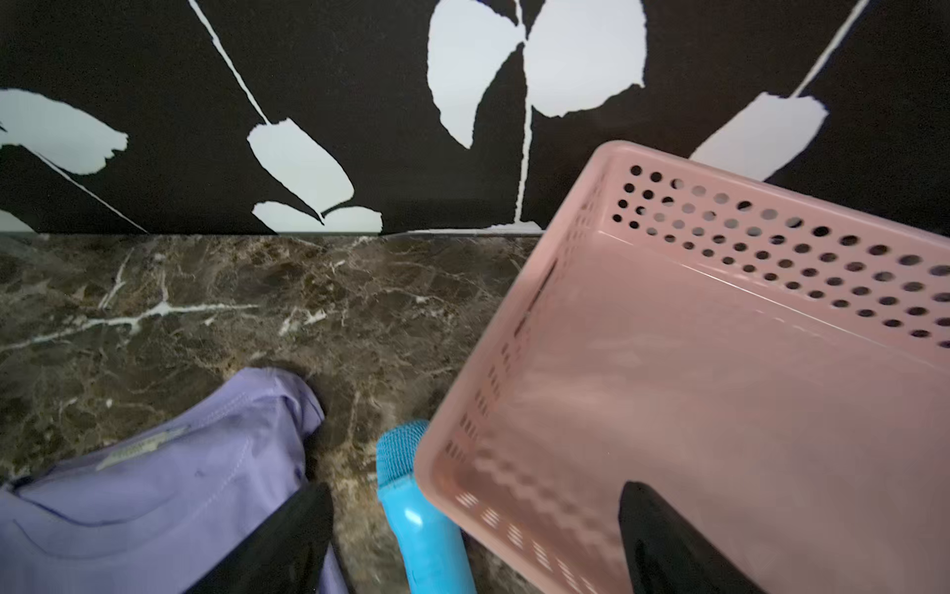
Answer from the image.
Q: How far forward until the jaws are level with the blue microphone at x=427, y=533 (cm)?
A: 4.8 cm.
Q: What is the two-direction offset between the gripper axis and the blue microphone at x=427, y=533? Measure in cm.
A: 2.4 cm left and 9.7 cm down.
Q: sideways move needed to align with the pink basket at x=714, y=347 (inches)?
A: 7.1 in right.
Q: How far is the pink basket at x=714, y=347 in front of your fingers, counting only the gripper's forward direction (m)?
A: 0.146 m.
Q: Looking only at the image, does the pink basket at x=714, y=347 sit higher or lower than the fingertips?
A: Higher.
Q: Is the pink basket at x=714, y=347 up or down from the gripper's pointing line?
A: Down.
